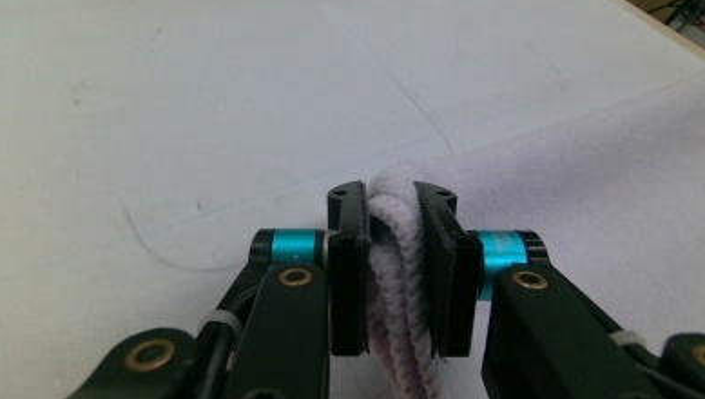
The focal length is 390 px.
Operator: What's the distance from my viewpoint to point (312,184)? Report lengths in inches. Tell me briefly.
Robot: The depth of point (312,184) is 6.3 inches.
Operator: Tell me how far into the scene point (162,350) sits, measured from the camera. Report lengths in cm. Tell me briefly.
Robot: Point (162,350) lies at roughly 5.5 centimeters from the camera.
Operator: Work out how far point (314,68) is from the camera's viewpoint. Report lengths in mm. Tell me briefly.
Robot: In this image, the depth of point (314,68) is roughly 209 millimeters.
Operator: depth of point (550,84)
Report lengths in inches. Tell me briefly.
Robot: Point (550,84) sits 10.2 inches from the camera.
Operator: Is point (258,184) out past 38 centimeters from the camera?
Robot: no
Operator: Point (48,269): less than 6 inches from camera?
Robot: yes
